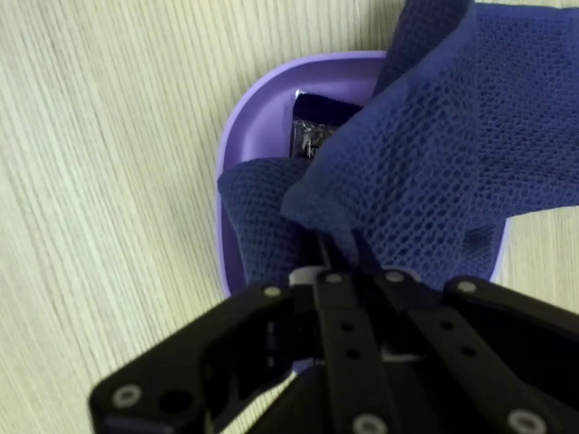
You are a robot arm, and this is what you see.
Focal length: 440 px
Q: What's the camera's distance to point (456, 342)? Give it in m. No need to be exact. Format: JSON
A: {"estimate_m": 0.09}
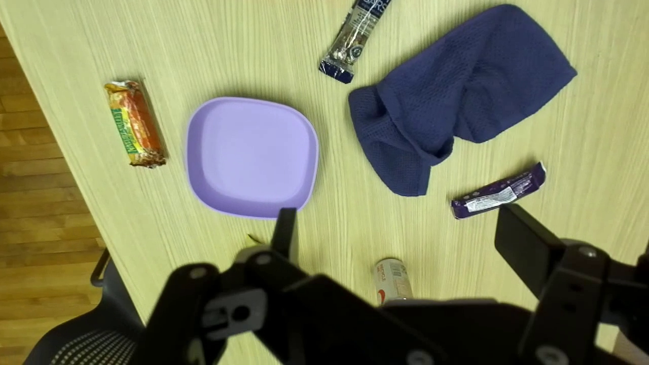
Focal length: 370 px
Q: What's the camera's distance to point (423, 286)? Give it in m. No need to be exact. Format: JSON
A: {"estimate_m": 0.67}
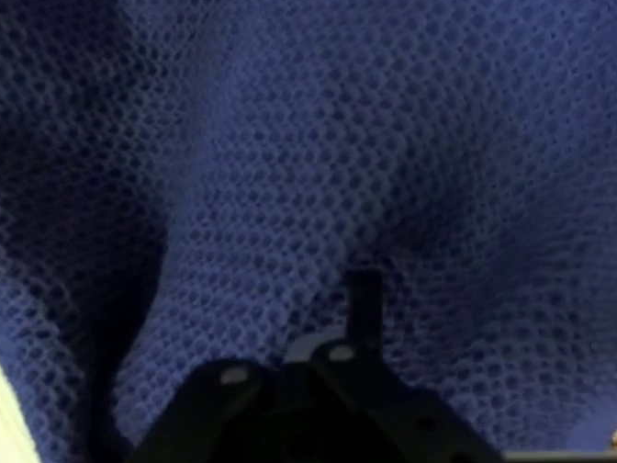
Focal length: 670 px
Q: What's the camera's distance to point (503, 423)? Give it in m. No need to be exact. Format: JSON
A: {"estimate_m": 0.15}
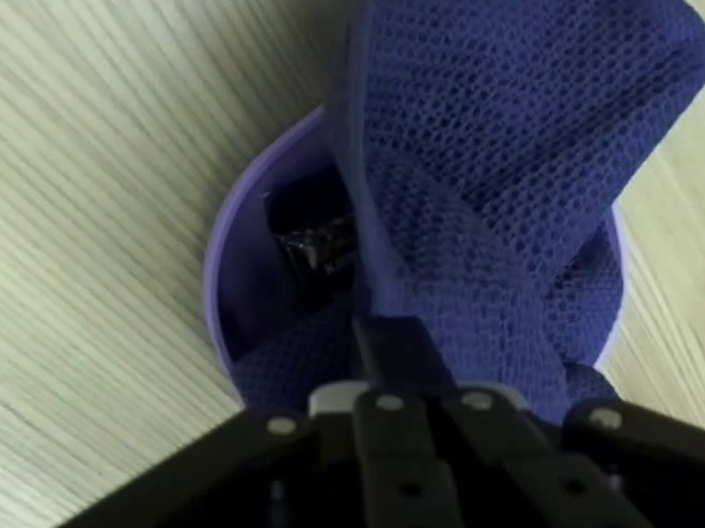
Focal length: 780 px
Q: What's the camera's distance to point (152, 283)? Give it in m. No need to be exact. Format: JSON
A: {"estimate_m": 0.28}
